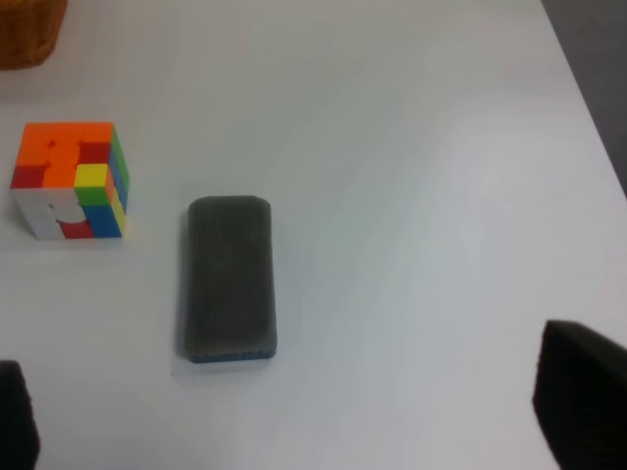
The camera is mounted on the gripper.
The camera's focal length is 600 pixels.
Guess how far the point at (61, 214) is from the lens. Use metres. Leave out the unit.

0.307

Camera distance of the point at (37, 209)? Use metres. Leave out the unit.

0.302

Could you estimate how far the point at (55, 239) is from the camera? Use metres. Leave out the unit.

0.320

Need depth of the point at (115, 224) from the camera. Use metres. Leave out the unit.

0.315

